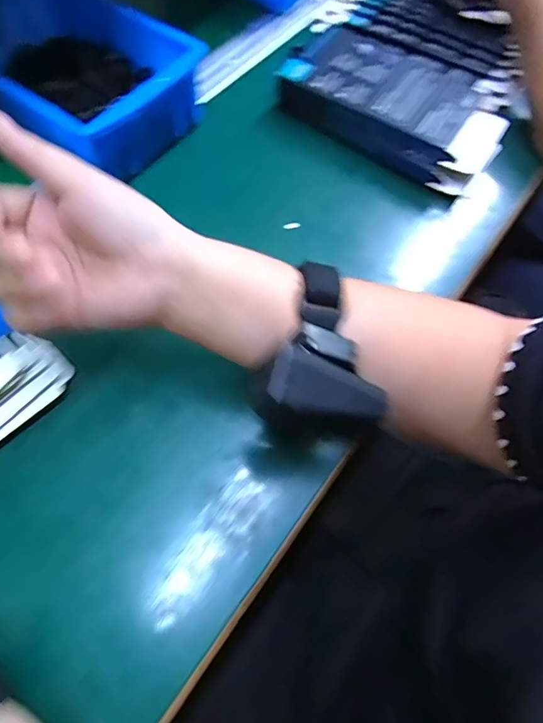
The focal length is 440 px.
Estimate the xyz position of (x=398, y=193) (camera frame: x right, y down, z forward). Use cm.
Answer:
(11.5, -15.2, 39.9)

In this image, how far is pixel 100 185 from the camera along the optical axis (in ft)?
0.72

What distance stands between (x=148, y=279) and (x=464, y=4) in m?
0.47

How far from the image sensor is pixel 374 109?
1.256 feet

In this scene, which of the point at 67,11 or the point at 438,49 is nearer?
the point at 67,11

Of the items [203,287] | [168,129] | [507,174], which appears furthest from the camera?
[507,174]

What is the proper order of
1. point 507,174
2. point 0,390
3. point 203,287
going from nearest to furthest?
point 203,287 < point 0,390 < point 507,174

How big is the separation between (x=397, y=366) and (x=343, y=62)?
1.062 feet

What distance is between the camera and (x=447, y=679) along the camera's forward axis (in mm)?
181

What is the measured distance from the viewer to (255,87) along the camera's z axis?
43.5 centimetres

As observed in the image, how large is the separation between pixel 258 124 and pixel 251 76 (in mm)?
49

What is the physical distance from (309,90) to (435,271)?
19.5 centimetres

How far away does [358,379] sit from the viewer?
22.3 centimetres

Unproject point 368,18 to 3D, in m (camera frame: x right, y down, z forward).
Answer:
(0.103, -0.365, 0.472)

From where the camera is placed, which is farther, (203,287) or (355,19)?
(355,19)

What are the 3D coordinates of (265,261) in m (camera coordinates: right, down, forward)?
(-0.003, -0.056, 0.245)

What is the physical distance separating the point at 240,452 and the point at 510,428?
0.519 feet

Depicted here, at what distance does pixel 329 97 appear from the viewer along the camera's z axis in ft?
1.27

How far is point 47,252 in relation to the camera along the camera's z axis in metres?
0.24

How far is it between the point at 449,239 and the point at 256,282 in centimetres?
22.5

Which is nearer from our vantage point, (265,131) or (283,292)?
(283,292)

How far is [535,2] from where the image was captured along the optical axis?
15.64 inches

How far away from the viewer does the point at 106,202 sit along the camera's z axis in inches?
8.58
